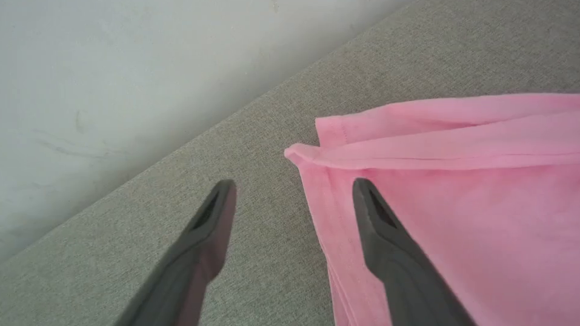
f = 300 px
- how about pixel column 116, row 31, is it farther than 100 millimeters from the camera
- Yes.
- Depth of the pale wall at pixel column 72, row 25 from the viewer? If something is missing from the image, reply 'NOT_FOUND'.
- The depth is 206 millimeters.
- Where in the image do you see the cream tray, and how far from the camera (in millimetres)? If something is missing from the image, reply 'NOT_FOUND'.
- NOT_FOUND
- From where this photo was taken, how far away is pixel column 509, row 253?
- Looks like 151 millimeters.
